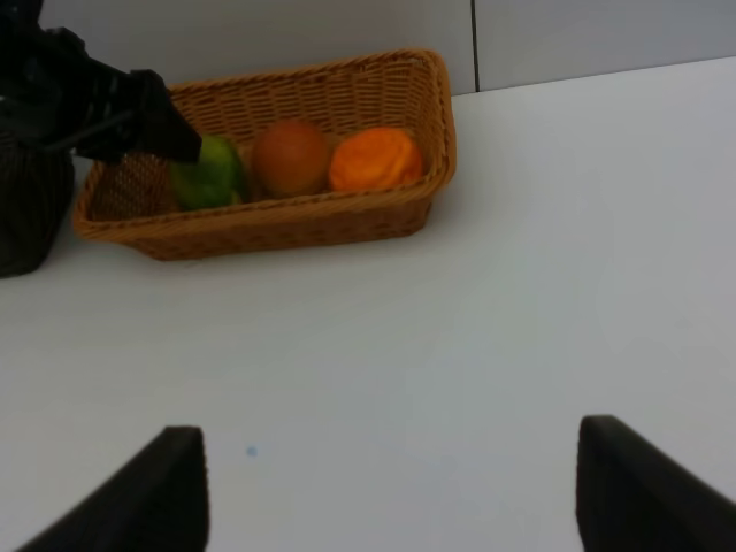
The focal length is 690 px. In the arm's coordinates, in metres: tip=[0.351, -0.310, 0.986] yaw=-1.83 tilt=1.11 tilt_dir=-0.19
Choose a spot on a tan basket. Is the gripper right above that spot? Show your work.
Tan basket: pixel (288, 225)
Spot straight below the gripper: below the image
Error right in the image ≈ -0.099 m
Error up in the image ≈ 0.313 m
Image right, in the arm's axes = (cos(yaw), sin(yaw)) = (cos(-1.83), sin(-1.83)) = (-0.256, -0.967)
Image up, in the arm's axes = (-sin(yaw), cos(yaw)) = (0.967, -0.256)
Move = error right * image right + error up * image up = -0.099 * (-0.256, -0.967) + 0.313 * (0.967, -0.256) = (0.328, 0.016) m
Target = tip + move = (0.351, -0.310) + (0.328, 0.016) = (0.679, -0.294) m
Length of the move = sqrt(0.328^2 + 0.016^2) = 0.328 m
Lined up (within 0.02 m)? 0.328 >= 0.02, so no
